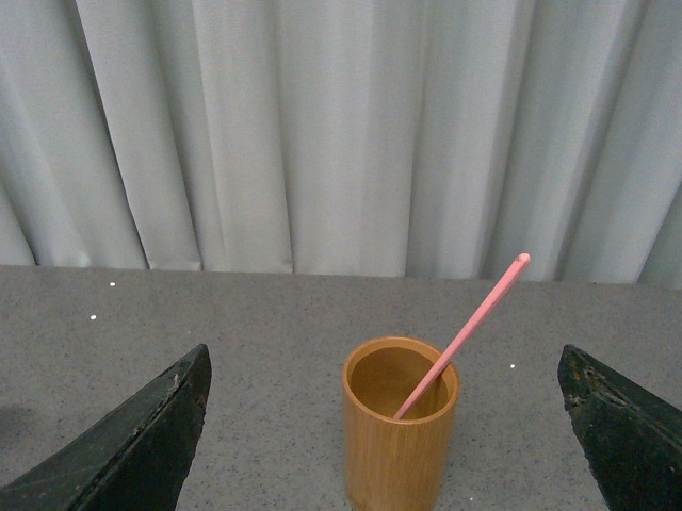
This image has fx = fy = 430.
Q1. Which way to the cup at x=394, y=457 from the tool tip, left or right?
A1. Right

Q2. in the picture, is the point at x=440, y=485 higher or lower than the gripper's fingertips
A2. Lower

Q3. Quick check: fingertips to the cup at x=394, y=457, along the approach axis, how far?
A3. Roughly 10cm

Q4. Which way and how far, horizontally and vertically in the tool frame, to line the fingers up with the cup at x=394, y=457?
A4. Right by 3cm / down by 19cm

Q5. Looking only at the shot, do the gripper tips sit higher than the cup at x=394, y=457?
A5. Yes

